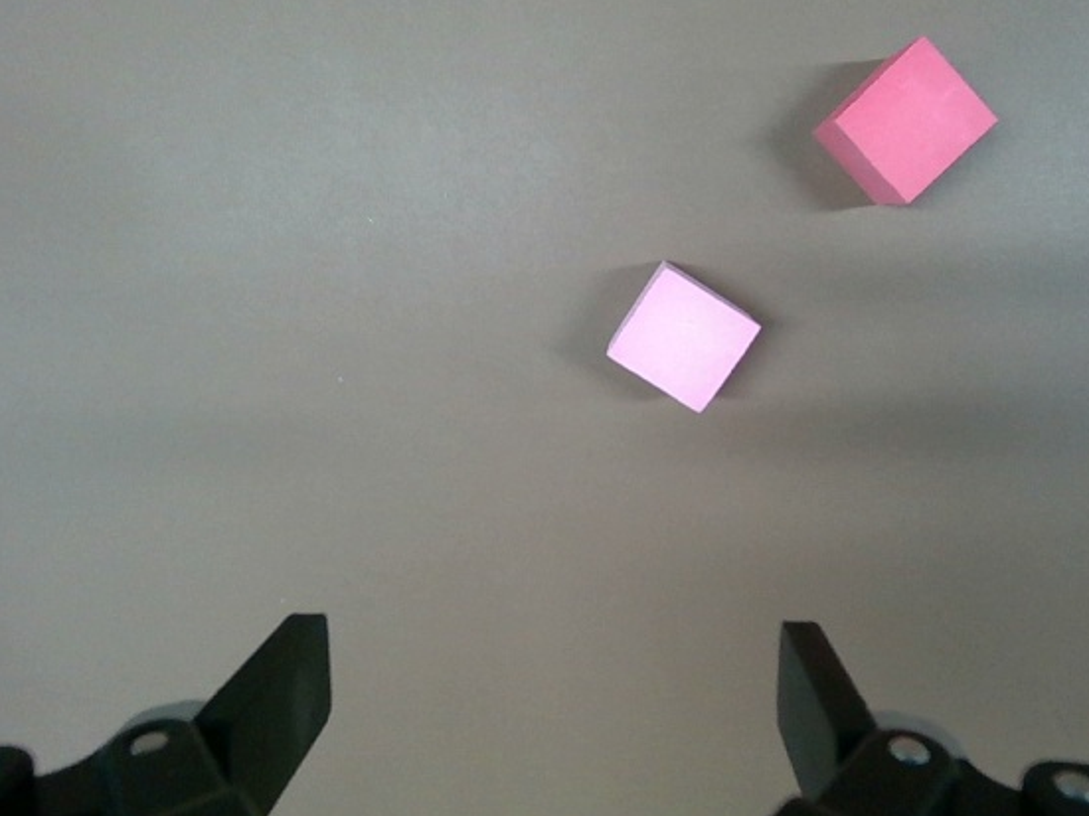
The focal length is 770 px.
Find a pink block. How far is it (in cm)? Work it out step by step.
Pixel: (682, 338)
Edges: (633, 306), (733, 371)
Size in the image = √((733 − 633)² + (371 − 306)²) = 119 px
Actual size ≈ 6.6 cm
Depth = focal length × actual size / size in the image = 770 × 6.6 / 119 = 42.7 cm
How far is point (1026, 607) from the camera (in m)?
0.505
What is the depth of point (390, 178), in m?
0.483
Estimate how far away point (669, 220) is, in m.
0.474
